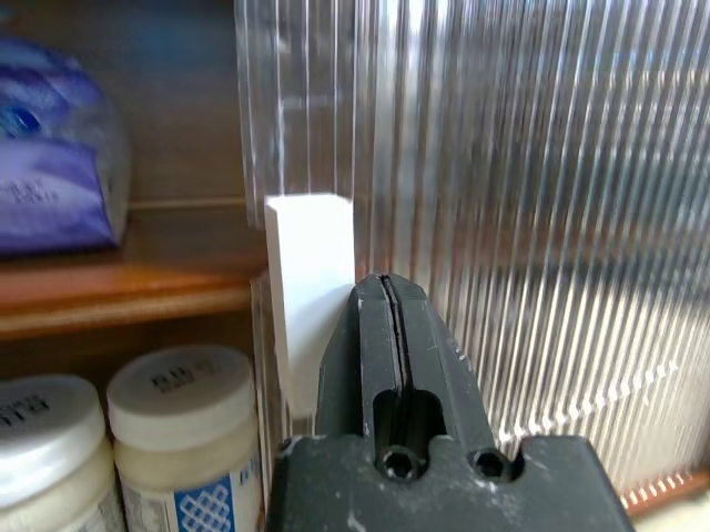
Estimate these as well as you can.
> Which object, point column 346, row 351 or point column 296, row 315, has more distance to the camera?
point column 296, row 315
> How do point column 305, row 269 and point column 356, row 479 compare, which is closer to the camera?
point column 356, row 479
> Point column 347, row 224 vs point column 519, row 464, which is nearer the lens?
point column 519, row 464
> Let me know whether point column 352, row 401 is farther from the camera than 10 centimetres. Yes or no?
no
